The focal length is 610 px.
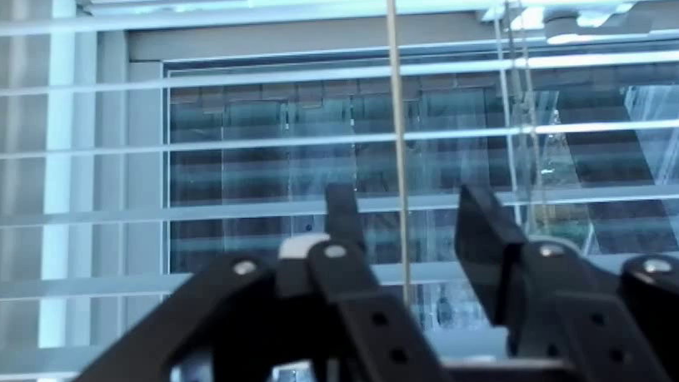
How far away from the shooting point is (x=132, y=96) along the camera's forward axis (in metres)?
0.275

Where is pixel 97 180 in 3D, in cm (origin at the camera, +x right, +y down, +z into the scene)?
(-10.4, -0.5, 25.6)

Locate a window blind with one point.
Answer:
[255, 79]

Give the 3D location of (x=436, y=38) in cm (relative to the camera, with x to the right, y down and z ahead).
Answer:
(4.5, -7.2, 28.8)

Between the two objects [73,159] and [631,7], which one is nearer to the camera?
[73,159]

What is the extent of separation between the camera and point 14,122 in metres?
0.213

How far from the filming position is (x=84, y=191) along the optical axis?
0.810ft

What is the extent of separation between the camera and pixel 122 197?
0.871 feet

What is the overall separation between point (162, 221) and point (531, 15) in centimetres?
18.4

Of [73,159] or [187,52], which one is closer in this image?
[73,159]

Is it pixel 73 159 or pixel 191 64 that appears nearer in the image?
pixel 73 159

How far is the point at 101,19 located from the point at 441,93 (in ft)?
0.530

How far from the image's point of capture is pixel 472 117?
303 mm

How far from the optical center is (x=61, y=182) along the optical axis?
0.755 ft

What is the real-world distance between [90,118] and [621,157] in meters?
0.249

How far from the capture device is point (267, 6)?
25.6 centimetres

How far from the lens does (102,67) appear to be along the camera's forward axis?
26.6 centimetres

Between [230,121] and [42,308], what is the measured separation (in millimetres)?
120
